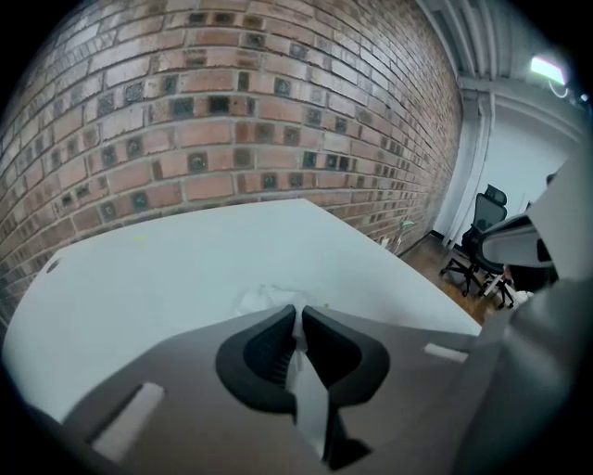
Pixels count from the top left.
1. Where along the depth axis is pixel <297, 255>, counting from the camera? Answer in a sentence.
The z-distance from the camera to pixel <297, 255> is 18.2cm.
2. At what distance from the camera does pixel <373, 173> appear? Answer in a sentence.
The depth of pixel <373, 173> is 51.6cm.
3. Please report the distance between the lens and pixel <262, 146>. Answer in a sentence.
From the lens, pixel <262, 146> is about 29.4cm away.
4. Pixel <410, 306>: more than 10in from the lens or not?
No.
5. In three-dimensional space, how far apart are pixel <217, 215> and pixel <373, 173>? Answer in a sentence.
The distance separating pixel <217, 215> and pixel <373, 173> is roughly 59.6cm.
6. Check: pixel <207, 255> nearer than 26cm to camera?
Yes.
